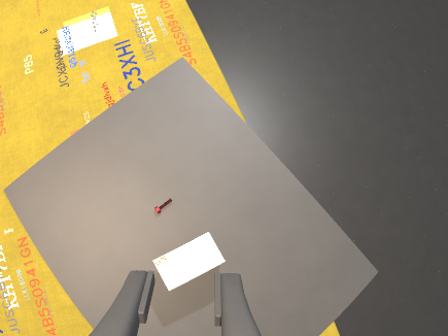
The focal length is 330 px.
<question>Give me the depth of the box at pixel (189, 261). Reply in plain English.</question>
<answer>By my estimate, the box at pixel (189, 261) is 39.5 centimeters from the camera.</answer>
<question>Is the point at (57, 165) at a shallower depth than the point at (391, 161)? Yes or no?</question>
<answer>Yes</answer>
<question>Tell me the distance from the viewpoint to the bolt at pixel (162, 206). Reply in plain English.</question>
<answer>The depth of the bolt at pixel (162, 206) is 47.6 centimeters.</answer>
